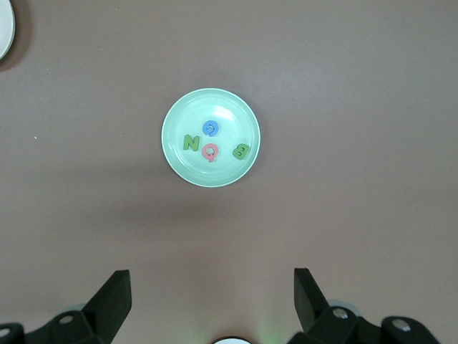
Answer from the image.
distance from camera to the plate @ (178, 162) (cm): 57.6
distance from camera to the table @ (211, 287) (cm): 64.6
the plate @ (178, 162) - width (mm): 200
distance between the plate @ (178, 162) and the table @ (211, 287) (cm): 30.5
